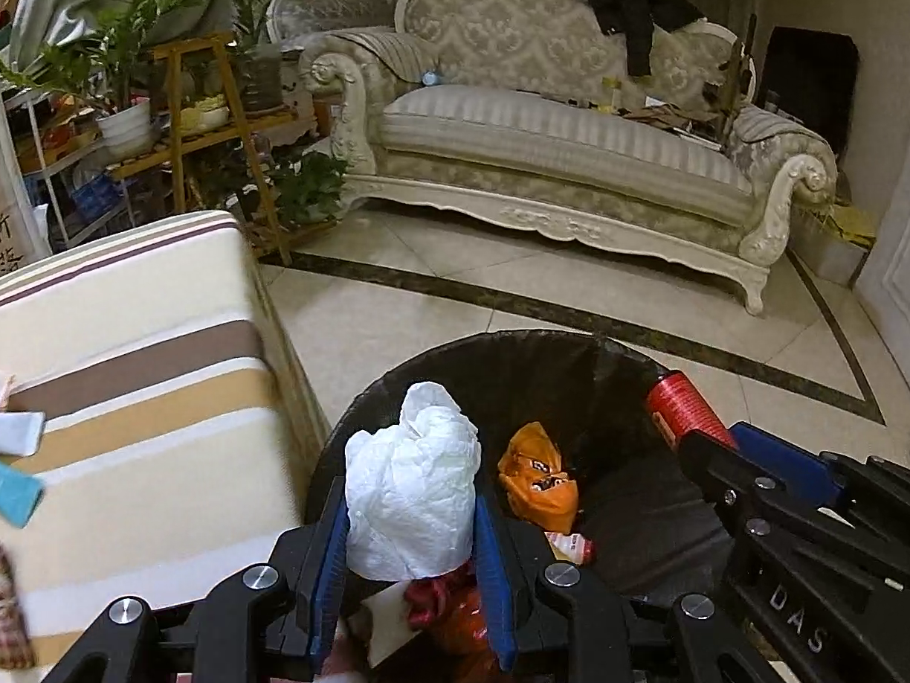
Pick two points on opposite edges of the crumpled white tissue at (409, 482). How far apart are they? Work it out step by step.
True span ≈ 3.0 cm
Opposite edges: (345, 484), (473, 482)
Span in pixels = √((473 − 345)² + (484 − 482)²) = 128 px
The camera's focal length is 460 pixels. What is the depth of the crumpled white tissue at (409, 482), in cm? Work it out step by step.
Depth = focal length × true span ÷ span in pixels = 460 × 3.0 ÷ 128 = 10.8 cm
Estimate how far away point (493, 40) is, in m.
1.508
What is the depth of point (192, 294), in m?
0.238
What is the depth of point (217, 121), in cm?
99.3
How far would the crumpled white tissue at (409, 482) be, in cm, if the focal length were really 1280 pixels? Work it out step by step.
Depth = focal length × true span ÷ span in pixels = 1280 × 3.0 ÷ 128 = 30.0 cm
